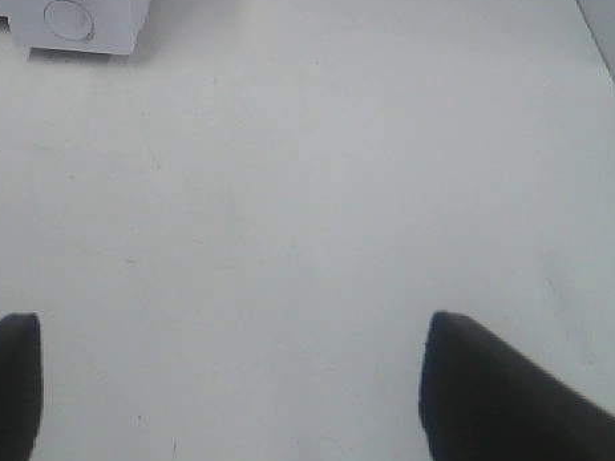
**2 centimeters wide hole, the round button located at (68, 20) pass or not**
No.

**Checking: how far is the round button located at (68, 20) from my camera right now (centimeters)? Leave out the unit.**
49.4

